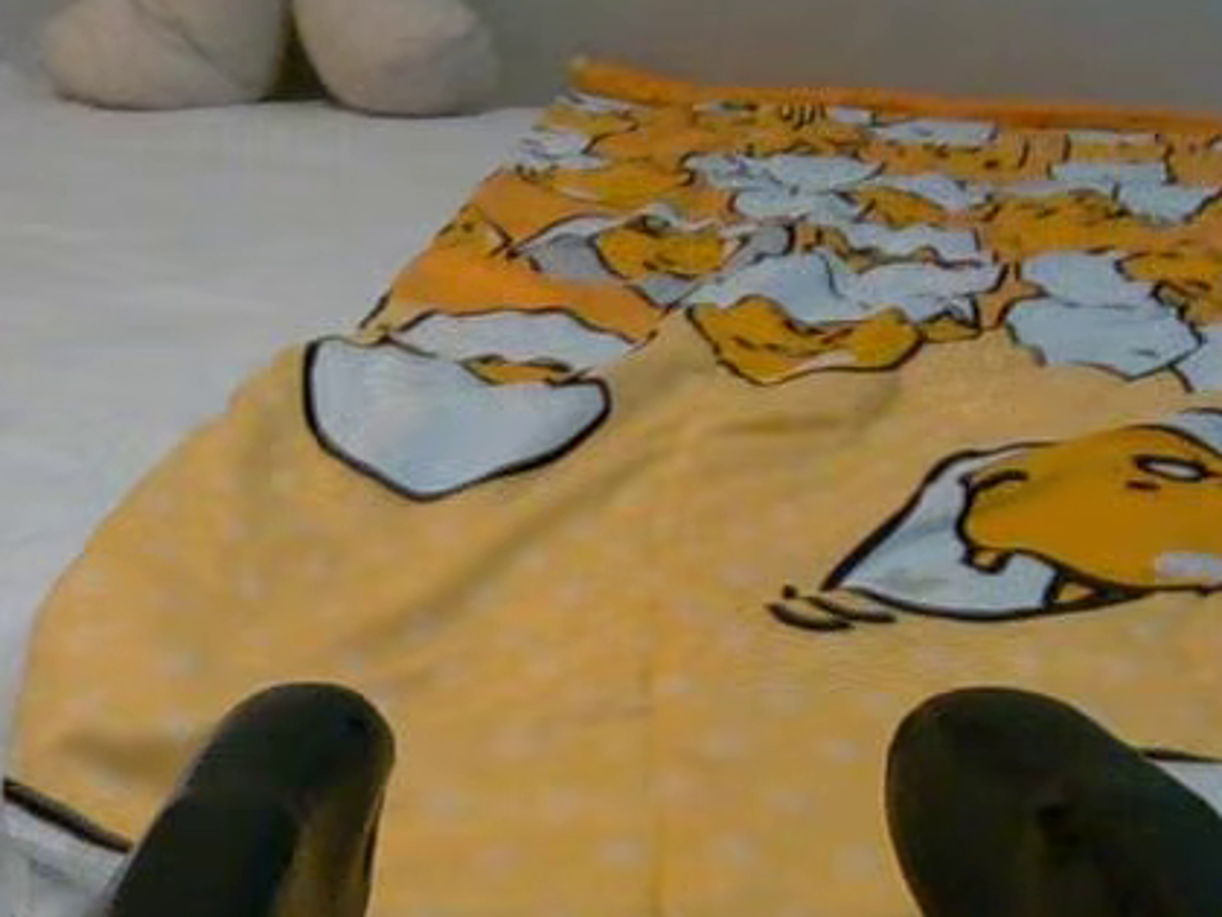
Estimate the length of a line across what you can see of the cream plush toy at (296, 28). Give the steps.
True size ≈ 44.6 cm
Edge pixels: (51, 21), (487, 34)
Size in pixels = √((487 - 51)² + (34 - 21)²) = 436 px
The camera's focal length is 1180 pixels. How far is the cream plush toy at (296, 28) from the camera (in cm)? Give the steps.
Depth = focal length · true size / size in pixels = 1180 · 44.6 / 436 = 120.7 cm
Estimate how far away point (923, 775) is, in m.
0.098
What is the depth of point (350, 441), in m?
0.455
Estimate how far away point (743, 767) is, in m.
0.318
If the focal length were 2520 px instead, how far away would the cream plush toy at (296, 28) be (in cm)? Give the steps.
Depth = focal length · true size / size in pixels = 2520 · 44.6 / 436 = 257.8 cm
